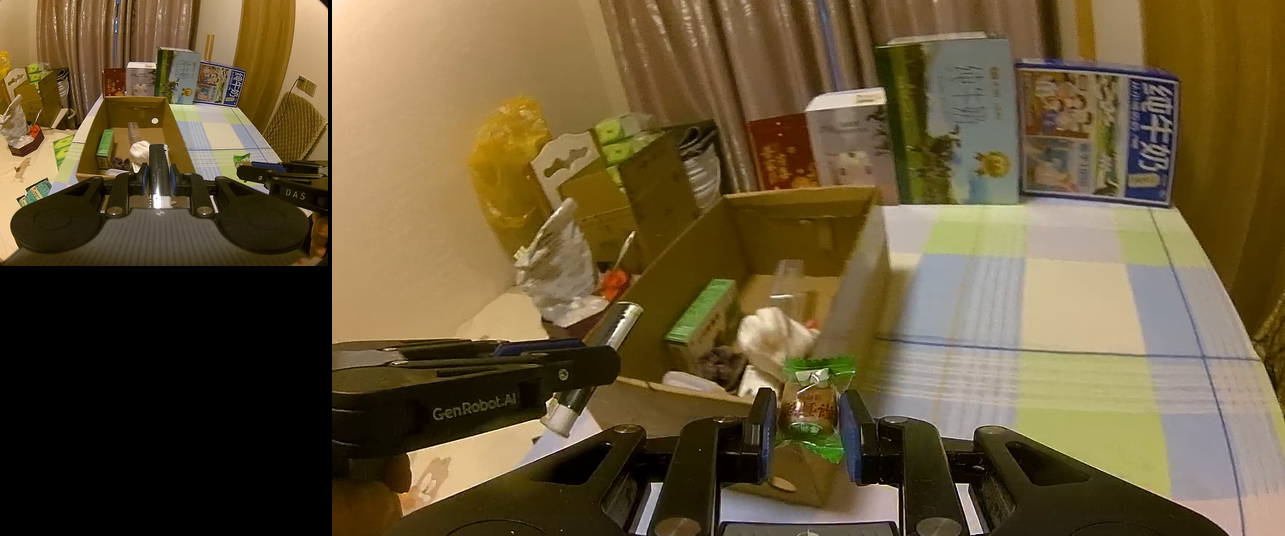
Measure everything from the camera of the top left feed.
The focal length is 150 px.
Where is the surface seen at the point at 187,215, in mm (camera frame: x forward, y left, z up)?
(58, -12, -37)

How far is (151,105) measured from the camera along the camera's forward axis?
1.737ft

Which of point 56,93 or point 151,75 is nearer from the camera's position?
point 151,75

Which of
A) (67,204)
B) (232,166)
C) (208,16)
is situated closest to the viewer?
(67,204)

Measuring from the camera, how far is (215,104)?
0.825 metres

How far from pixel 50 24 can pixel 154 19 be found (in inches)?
47.88

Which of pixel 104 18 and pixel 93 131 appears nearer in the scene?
pixel 93 131

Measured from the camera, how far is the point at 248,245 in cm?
3.4

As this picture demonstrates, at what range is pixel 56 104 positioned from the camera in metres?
1.170

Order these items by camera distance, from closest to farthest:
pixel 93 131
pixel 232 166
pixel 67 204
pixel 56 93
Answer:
pixel 67 204
pixel 93 131
pixel 232 166
pixel 56 93

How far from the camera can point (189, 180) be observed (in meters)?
0.098

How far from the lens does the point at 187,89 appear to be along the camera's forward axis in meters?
0.738

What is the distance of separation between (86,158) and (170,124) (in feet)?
0.843

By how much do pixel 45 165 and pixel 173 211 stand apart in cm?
91.1

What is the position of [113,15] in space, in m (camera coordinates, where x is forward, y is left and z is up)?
(1.157, 0.465, 1.133)

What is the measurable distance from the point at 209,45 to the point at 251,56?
40.8 centimetres

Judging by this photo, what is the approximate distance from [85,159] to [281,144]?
114.8 cm

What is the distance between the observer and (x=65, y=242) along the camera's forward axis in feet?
0.115

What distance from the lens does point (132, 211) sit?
6.1 cm

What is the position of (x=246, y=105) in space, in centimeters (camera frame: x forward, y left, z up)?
(95.1, -60.8, 17.3)

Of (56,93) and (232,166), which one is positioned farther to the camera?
(56,93)

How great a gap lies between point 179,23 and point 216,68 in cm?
99.8

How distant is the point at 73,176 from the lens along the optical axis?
1.195 feet
